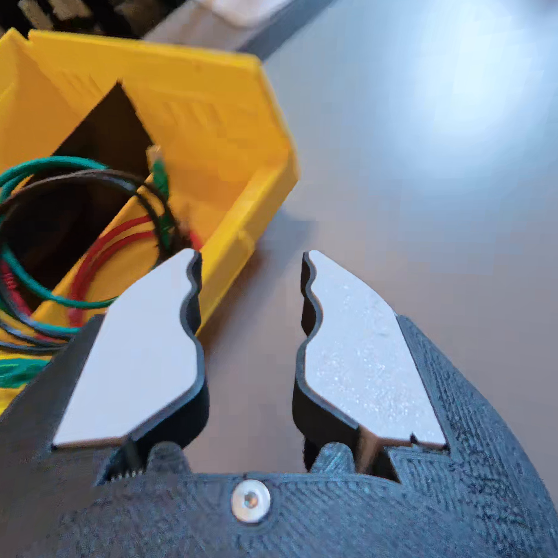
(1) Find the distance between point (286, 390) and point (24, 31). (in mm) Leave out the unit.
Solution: 2098
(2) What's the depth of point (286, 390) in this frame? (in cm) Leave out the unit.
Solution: 20.0
